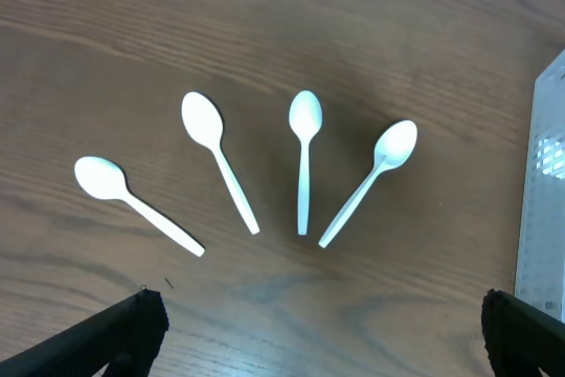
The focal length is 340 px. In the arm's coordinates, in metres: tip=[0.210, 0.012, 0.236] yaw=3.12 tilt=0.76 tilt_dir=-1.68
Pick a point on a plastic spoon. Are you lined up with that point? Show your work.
Plastic spoon: pixel (202, 118)
Where the gripper would land if it went straight down: (297, 299)
Error right in the picture ≈ -0.108 m
Error up in the picture ≈ 0.184 m
Picture right, in the arm's axes = (cos(yaw), sin(yaw)) = (cos(3.12), sin(3.12)) = (-1.000, 0.022)
Picture up, in the arm's axes = (-sin(yaw), cos(yaw)) = (-0.022, -1.000)
Move = error right * picture right + error up * picture up = -0.108 * (-1.000, 0.022) + 0.184 * (-0.022, -1.000) = (0.104, -0.186) m
Target = tip + move = (0.210, 0.012) + (0.104, -0.186) = (0.314, -0.174) m
Distance to move = sqrt(0.104^2 + (-0.186)^2) = 0.213 m
Lined up (within 0.02 m)? 0.213 >= 0.02, so no
